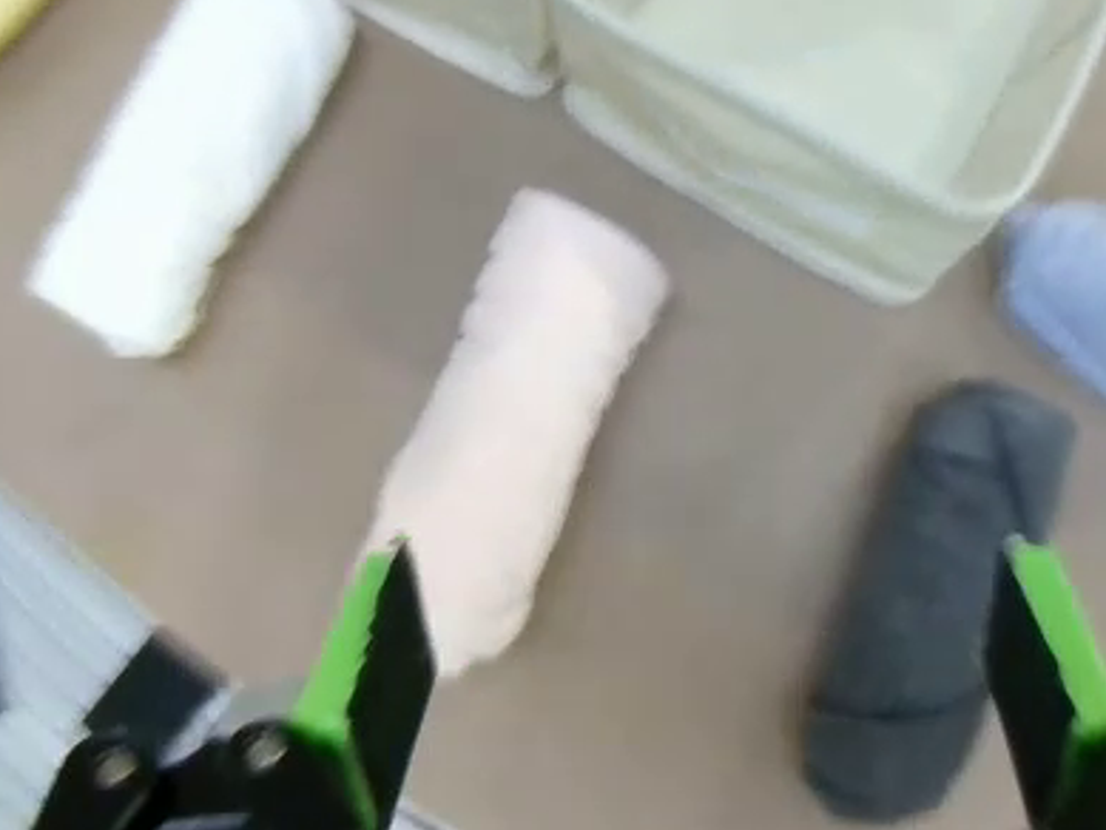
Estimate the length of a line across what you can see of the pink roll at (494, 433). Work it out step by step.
Real size ≈ 7.6 cm
Edges: (424, 403), (581, 472)
Size in pixels = √((581 − 424)² + (472 − 403)²) = 171 px
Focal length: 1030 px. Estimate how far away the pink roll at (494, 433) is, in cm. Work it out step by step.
Depth = focal length × real size ÷ size in pixels = 1030 × 7.6 ÷ 171 = 45.8 cm
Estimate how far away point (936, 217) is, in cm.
40.9
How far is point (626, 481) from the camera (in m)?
0.504
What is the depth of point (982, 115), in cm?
54.6
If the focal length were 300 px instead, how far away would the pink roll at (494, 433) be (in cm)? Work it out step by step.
Depth = focal length × real size ÷ size in pixels = 300 × 7.6 ÷ 171 = 13.3 cm
